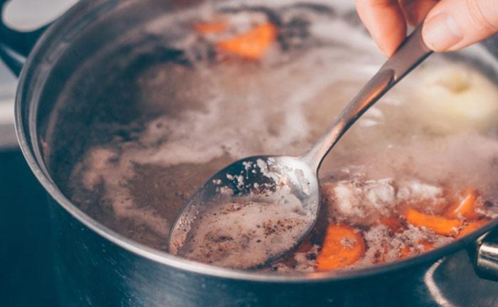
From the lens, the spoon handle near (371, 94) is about forty centimetres away.
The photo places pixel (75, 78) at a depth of forty-six centimetres.
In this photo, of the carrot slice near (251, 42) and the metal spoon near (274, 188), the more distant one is the carrot slice.
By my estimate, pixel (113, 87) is forty-seven centimetres from the camera.
